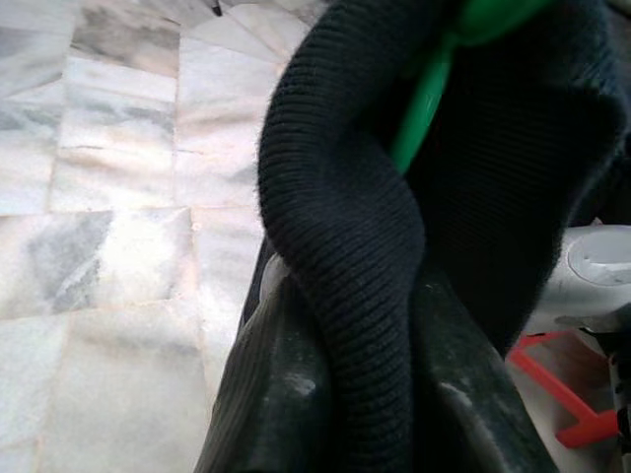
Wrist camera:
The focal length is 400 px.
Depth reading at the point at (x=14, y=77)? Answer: Relative to the camera, the point at (x=14, y=77) sits at a depth of 101.7 cm.
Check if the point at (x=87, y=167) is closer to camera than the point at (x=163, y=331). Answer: No
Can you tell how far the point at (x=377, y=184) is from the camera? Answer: As far as I can tell, the point at (x=377, y=184) is 6.5 cm from the camera.
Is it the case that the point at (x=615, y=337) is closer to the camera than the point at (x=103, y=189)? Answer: Yes
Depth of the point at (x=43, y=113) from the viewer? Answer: The estimated depth of the point at (x=43, y=113) from the camera is 98.5 cm.
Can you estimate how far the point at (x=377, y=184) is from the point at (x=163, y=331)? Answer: The 3D distance between the point at (x=163, y=331) and the point at (x=377, y=184) comes to 82.6 cm.
